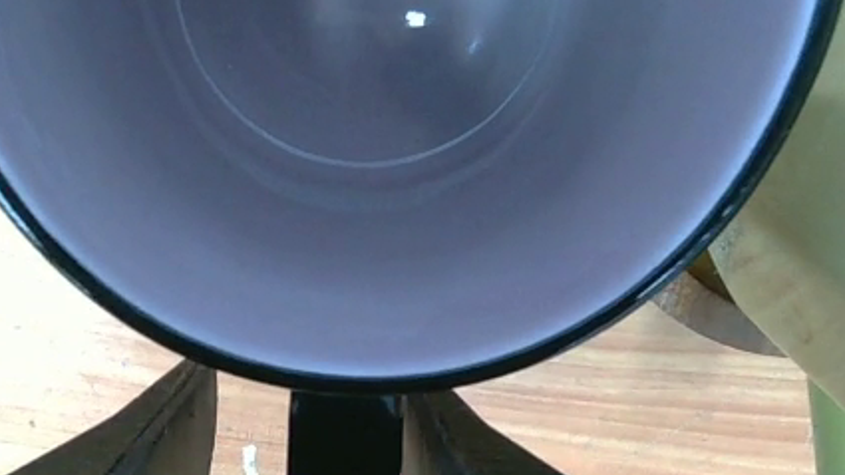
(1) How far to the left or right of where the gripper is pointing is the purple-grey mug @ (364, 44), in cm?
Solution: right 1.1 centimeters
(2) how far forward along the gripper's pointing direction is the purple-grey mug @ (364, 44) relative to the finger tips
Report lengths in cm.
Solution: 4.9 centimeters
